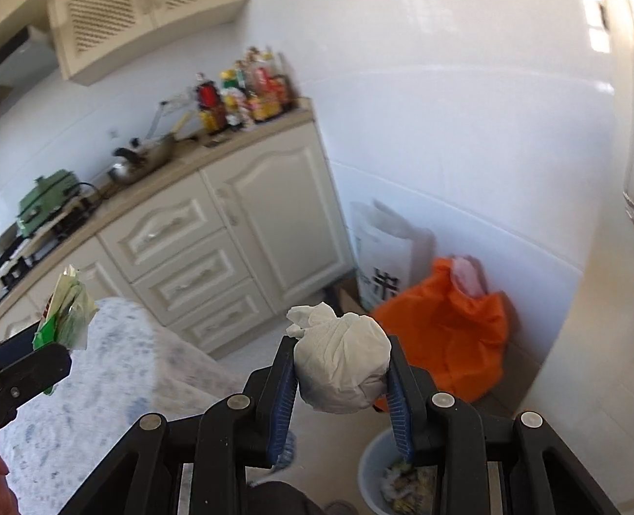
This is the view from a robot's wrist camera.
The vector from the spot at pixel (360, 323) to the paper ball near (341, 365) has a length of 2 centimeters.
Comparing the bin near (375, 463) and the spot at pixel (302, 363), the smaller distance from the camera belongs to the spot at pixel (302, 363).
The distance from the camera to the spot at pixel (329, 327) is 12 centimeters.
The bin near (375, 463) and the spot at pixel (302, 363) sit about 64 centimeters from each other.
